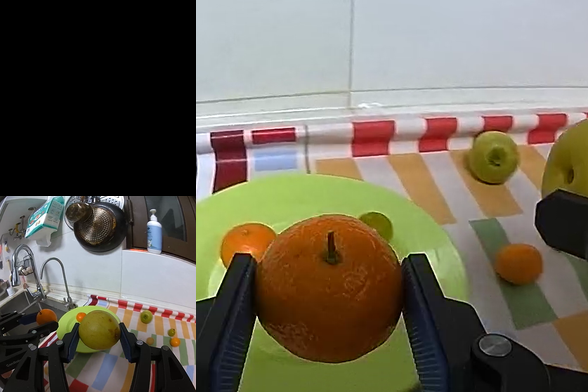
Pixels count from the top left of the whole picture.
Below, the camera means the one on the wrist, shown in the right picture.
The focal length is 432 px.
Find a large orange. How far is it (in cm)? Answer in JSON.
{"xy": [329, 311], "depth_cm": 9.5}
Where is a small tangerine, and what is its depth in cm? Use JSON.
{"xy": [245, 240], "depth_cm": 27.8}
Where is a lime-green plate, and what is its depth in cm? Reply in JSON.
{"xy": [305, 391], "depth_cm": 20.9}
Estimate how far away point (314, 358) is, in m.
0.102
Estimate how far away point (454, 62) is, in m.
0.416
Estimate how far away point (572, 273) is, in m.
0.295
